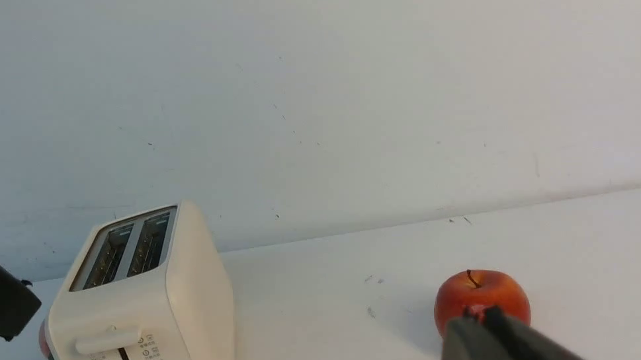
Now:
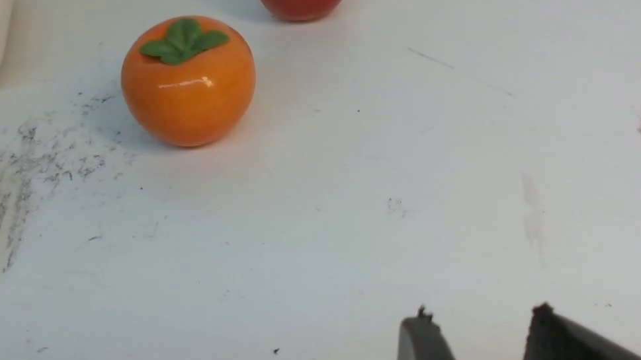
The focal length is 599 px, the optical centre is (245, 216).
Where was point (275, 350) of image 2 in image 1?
out of view
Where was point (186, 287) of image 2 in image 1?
out of view
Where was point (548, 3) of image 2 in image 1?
out of view
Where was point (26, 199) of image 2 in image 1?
out of view
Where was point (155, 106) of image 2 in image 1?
out of view
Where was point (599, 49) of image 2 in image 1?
out of view
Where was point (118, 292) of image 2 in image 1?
out of view
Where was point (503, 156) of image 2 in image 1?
out of view
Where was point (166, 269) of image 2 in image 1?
out of view
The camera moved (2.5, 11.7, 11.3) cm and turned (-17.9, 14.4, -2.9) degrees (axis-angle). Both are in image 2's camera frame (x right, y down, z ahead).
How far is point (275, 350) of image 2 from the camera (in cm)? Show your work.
In image 1: out of view, so can't triangulate
Depth ≈ 26.4 cm
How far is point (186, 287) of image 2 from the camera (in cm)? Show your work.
In image 1: out of view, so can't triangulate
Depth ≈ 29.8 cm
